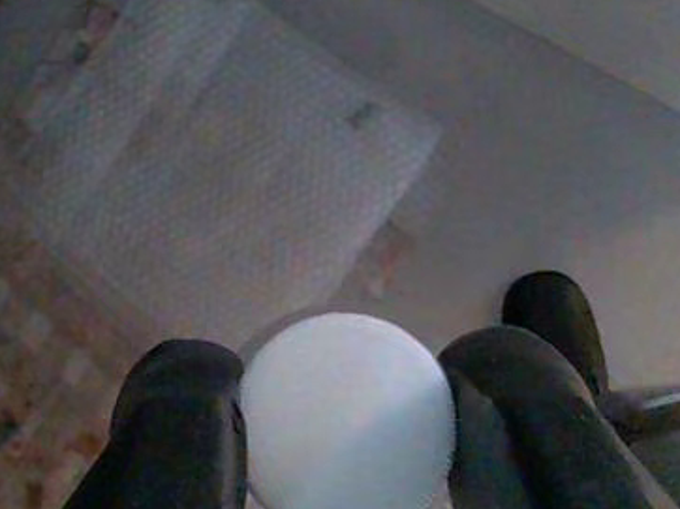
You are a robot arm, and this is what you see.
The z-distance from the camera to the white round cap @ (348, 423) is 9.1 cm.
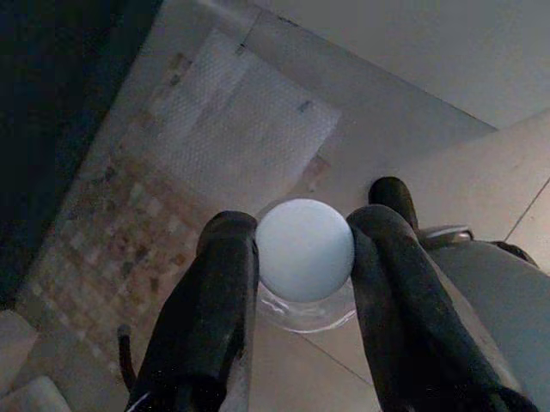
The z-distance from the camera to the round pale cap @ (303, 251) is 9.0 cm.
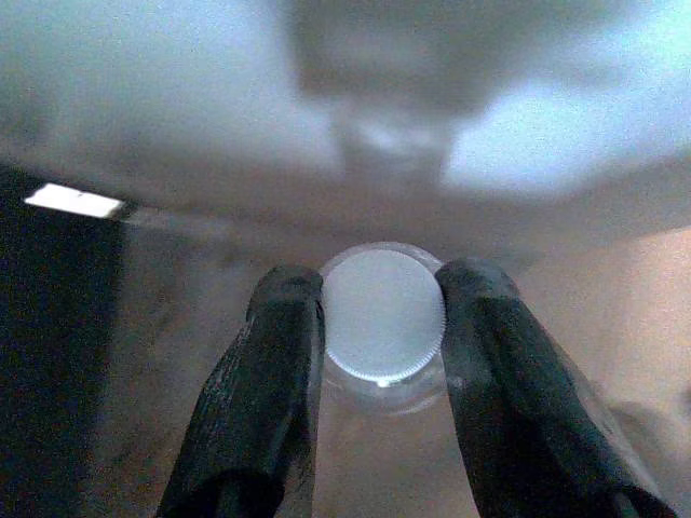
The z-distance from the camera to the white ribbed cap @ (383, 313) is 9.5 cm.
